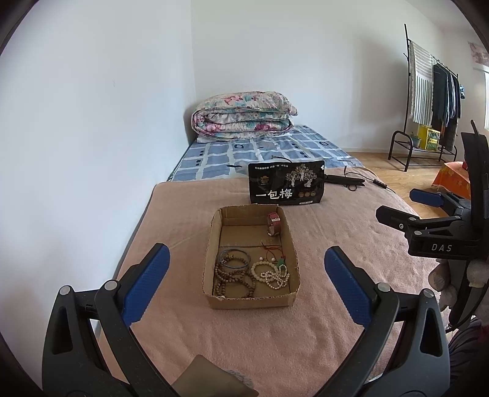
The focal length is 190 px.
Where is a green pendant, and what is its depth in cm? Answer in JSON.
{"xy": [279, 261], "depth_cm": 39.9}
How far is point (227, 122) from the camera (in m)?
1.23
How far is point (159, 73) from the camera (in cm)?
69.7
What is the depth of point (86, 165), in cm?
31.3
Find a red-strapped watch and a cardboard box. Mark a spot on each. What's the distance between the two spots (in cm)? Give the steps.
Red-strapped watch: pixel (273, 224), depth ≈ 43.8 cm
Cardboard box: pixel (211, 244), depth ≈ 40.0 cm
Offset across the image ≈ 14.7 cm
Depth offset = 43.8 - 40.0 = 3.8 cm
Straight-line distance = sqrt(offset across the image^2 + depth offset^2) = sqrt(14.7^2 + 3.8^2) = 15.2 cm
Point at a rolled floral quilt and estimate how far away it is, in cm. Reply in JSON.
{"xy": [244, 114], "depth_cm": 122.1}
